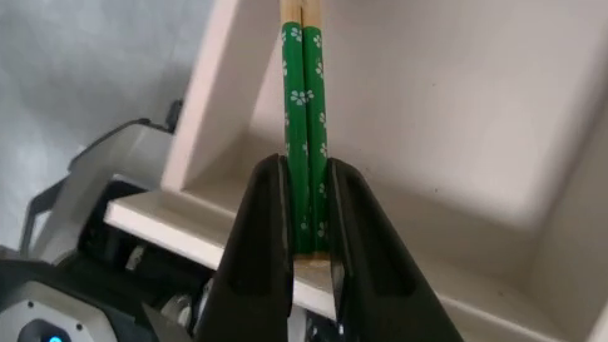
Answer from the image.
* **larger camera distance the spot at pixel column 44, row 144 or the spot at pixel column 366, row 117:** The spot at pixel column 44, row 144.
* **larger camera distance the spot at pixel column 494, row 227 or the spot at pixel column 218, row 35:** The spot at pixel column 494, row 227.
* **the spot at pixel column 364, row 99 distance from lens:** 48.0 centimeters.
